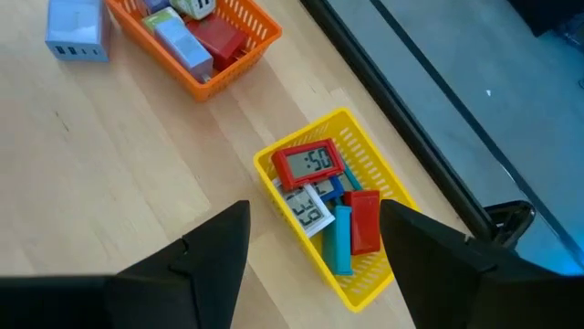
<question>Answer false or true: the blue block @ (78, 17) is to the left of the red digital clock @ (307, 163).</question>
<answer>True.</answer>
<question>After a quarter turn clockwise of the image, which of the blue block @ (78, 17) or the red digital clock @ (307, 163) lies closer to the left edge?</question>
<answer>The red digital clock.</answer>
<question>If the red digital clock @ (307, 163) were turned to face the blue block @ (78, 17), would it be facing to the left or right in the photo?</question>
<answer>Left.</answer>
